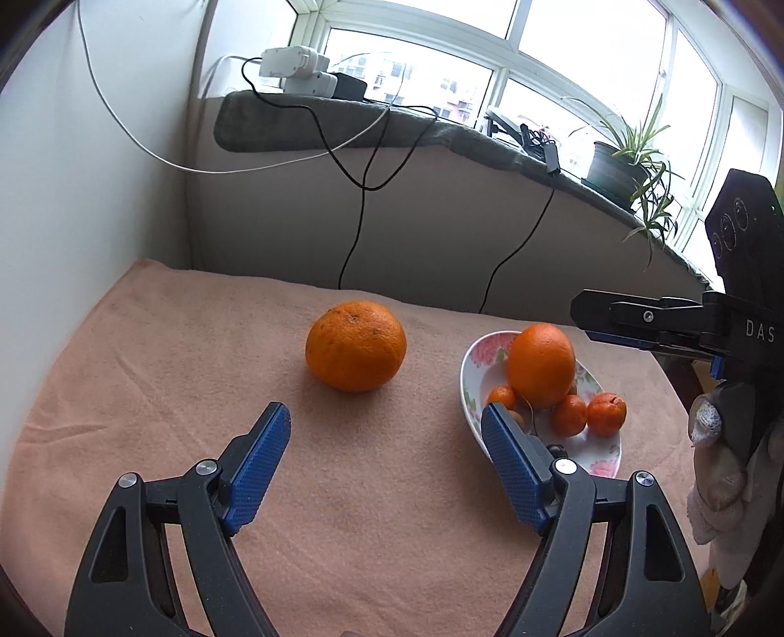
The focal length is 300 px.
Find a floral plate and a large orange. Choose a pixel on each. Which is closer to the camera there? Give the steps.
Floral plate: pixel (483, 370), depth ≈ 24.8 cm
Large orange: pixel (355, 348), depth ≈ 19.7 cm
Compare the depths: 19.7 < 24.8
Answer: large orange
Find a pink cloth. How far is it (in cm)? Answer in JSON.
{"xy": [385, 527], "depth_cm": 15.3}
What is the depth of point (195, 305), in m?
0.246
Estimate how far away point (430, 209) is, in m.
0.392
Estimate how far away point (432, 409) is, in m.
0.230
